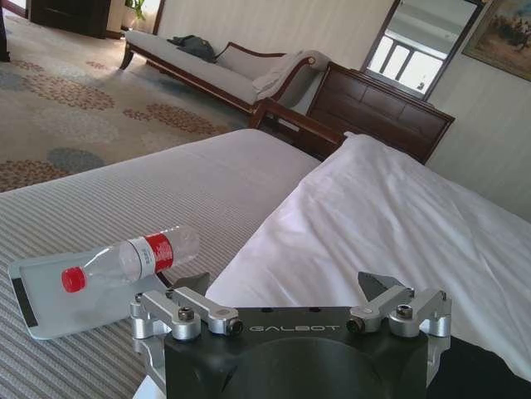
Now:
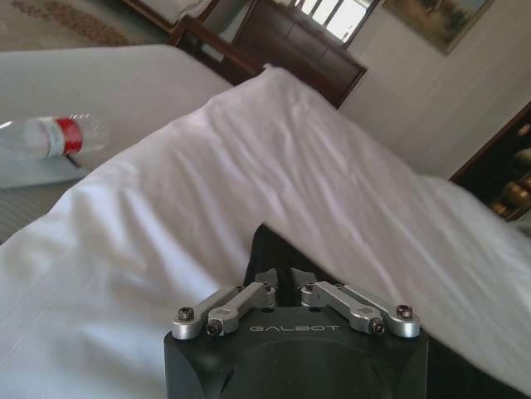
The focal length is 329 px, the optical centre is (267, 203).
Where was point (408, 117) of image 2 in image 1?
[512, 162]
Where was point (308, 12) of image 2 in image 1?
[378, 71]
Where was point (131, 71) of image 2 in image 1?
[218, 163]
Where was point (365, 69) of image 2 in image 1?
[452, 118]
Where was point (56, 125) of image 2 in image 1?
[147, 246]
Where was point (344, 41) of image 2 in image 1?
[423, 92]
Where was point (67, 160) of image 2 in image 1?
[159, 276]
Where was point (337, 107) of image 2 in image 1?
[423, 163]
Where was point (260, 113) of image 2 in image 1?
[357, 197]
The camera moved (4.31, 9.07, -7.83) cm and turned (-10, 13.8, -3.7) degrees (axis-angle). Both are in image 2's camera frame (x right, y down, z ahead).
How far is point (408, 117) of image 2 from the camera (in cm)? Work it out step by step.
Match in image 1: (512, 162)
Lens distortion: small
Corrected for the turn = (512, 162) rotated by (10, -13.8, 3.7) degrees = (415, 123)
Disparity in x = 415 - 408 = 7 px, too small to triangulate
Depth by eye ~ 347.0 cm
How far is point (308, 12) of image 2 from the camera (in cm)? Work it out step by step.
Match in image 1: (378, 71)
Lens distortion: small
Corrected for the turn = (378, 71) rotated by (10, -13.8, 3.7) degrees = (311, 14)
Disparity in x = 311 - 308 = 3 px, too small to triangulate
Depth by eye ~ 314.6 cm
